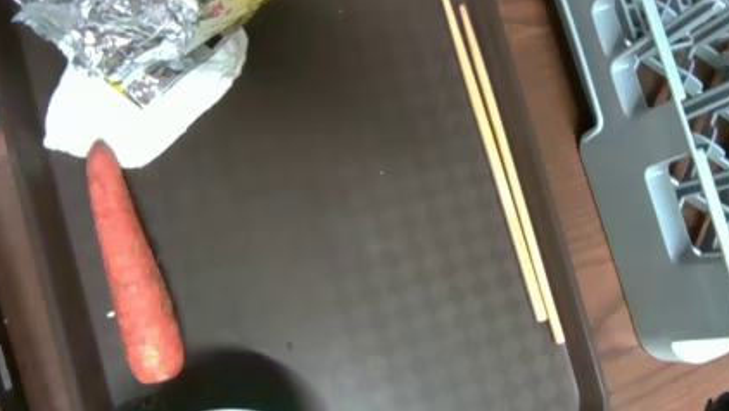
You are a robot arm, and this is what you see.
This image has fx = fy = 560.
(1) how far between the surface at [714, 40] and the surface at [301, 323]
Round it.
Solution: 0.37 meters
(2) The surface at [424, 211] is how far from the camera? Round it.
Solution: 0.37 meters
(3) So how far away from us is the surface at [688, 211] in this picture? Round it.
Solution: 0.32 meters
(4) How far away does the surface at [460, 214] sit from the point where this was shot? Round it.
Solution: 0.37 meters
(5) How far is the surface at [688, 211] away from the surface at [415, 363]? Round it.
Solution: 0.19 meters
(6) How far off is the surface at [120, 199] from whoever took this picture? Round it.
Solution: 0.32 meters
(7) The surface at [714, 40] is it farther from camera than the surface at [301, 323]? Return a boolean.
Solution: true
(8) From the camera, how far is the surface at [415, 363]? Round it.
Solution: 0.35 meters
